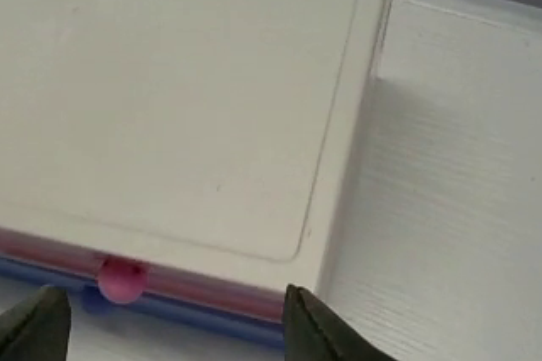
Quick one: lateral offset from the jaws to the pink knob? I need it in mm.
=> For the fingers to line up with the pink knob, the hand should shift 26 millimetres to the left.
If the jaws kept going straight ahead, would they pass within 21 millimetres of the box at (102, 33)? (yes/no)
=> No
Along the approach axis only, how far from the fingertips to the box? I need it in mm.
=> The axial distance from the jaws to the box is 131 millimetres.
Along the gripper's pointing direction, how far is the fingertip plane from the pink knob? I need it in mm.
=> To be level with the pink knob, the gripper must still advance 63 millimetres.
